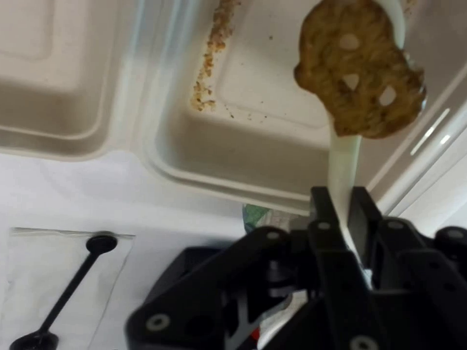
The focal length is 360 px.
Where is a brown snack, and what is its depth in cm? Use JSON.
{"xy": [370, 59], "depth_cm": 13.6}
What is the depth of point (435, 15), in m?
0.207
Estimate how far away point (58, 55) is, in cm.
17.2
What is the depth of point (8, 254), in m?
0.264
